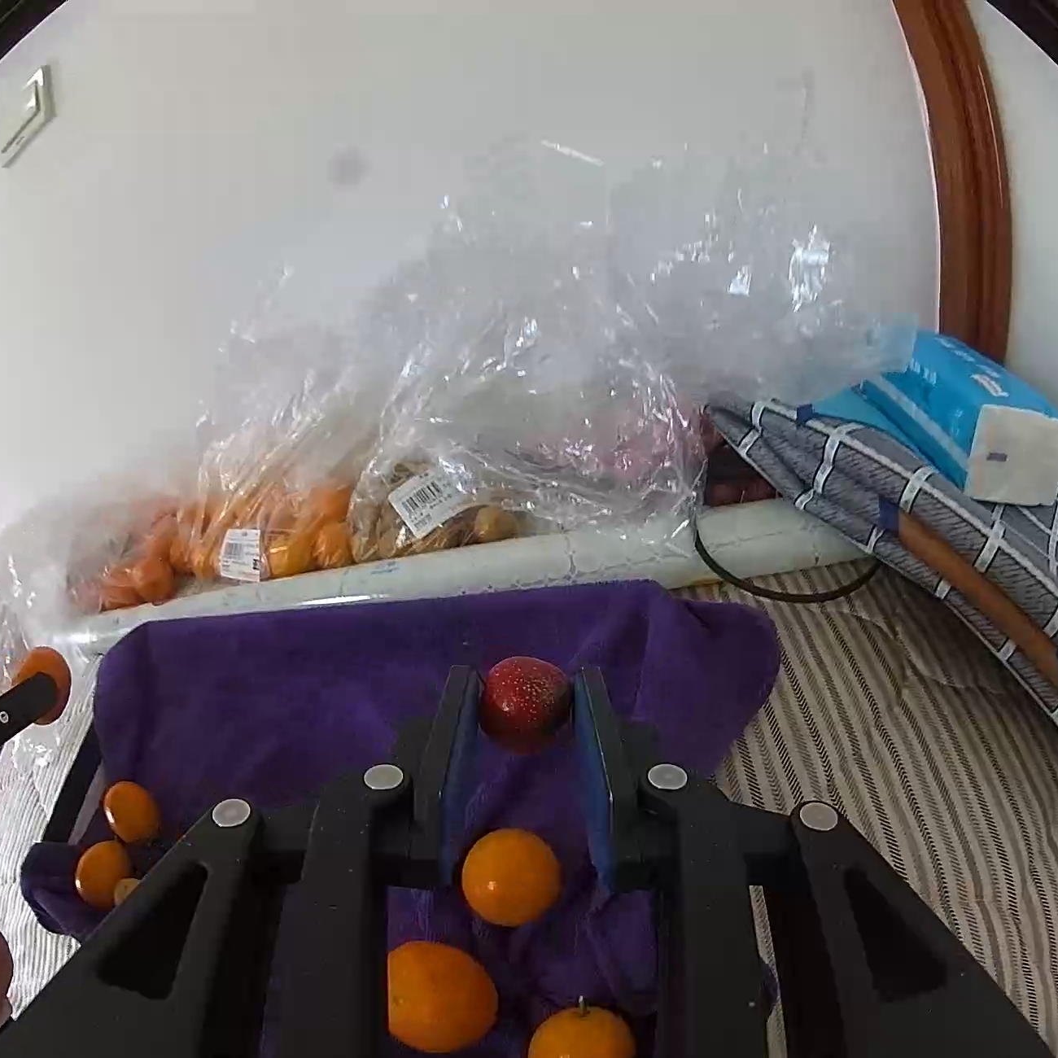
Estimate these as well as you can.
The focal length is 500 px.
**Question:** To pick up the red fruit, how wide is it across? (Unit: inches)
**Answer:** 0.8 inches.

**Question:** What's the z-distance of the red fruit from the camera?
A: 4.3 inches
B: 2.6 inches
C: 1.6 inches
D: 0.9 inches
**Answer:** A

